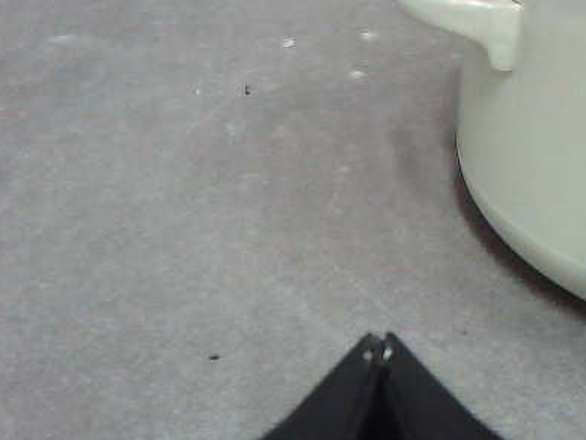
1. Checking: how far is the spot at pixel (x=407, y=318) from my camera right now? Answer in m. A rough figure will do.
~0.28 m
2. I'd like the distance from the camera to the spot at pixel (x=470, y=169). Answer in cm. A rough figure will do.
~29 cm
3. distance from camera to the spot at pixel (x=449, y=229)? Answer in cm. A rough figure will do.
~33 cm
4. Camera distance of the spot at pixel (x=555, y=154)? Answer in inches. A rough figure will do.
~9 in
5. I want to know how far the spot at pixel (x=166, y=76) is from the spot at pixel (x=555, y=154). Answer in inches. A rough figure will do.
~14 in
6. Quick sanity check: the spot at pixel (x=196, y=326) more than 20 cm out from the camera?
Yep
